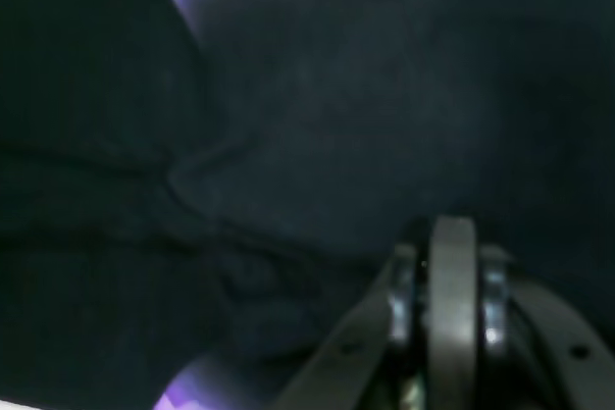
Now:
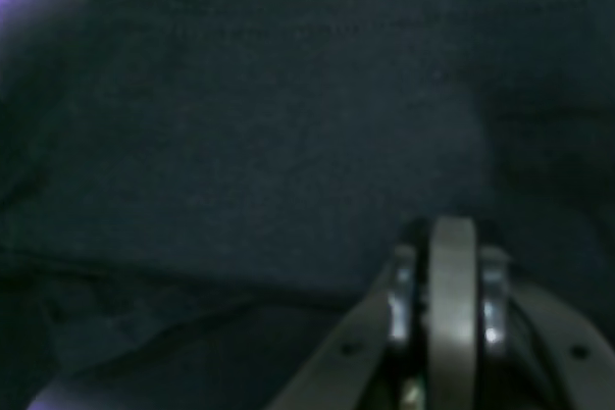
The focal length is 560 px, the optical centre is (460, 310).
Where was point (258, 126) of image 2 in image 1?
[387, 100]
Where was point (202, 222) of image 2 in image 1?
[316, 194]
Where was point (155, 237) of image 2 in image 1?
[265, 203]
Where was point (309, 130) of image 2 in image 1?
[442, 109]
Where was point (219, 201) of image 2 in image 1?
[337, 174]
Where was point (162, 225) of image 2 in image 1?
[273, 192]
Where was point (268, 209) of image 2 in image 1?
[389, 188]
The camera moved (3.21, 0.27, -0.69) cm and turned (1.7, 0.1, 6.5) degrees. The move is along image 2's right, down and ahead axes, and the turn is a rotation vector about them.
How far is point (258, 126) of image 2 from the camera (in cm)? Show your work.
Match in image 1: (387, 100)
Lens distortion: small
Corrected for the turn = (387, 100) rotated by (-1.7, -0.1, -6.5) degrees = (365, 128)
Shift in x = 365 - 258 = 107 px
Pixels from centre = 365 - 460 = -95 px
Depth = (focal length * move right - pixels from centre * move ahead) / shift = (560 * 3.21 - (-95) * (-0.69)) / 107 = (1797.6 - 65.55) / 107 = 1732.05 / 107 = 16.2 cm
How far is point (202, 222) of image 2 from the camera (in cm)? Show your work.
Match in image 1: (316, 194)
Lens distortion: small
Corrected for the turn = (316, 194) rotated by (-1.7, -0.1, -6.5) degrees = (305, 228)
Shift in x = 305 - 202 = 103 px
Pixels from centre = 305 - 460 = -155 px
Depth = (focal length * move right - pixels from centre * move ahead) / shift = (560 * 3.21 - (-155) * (-0.69)) / 103 = (1797.6 - 106.95) / 103 = 1690.65 / 103 = 16.4 cm
